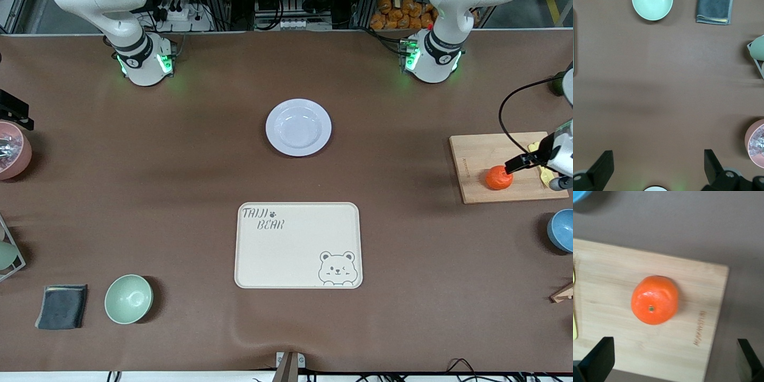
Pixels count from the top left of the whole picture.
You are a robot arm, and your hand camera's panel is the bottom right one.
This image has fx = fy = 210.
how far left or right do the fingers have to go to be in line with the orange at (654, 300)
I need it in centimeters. left 4.0 centimetres
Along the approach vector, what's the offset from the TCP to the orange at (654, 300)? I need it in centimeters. approximately 14.0 centimetres
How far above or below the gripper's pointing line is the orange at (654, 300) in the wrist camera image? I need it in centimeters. up 0.8 centimetres
